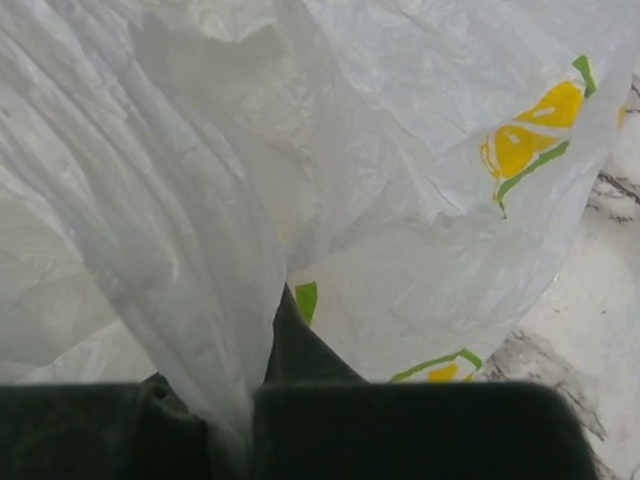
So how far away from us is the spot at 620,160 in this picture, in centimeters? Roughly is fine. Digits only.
29
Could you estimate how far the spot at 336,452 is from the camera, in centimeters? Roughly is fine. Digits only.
3
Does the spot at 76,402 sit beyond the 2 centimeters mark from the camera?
Yes.
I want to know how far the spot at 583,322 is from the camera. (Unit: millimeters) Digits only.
300
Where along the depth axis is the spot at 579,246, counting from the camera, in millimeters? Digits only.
297
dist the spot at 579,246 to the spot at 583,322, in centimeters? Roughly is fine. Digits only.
4
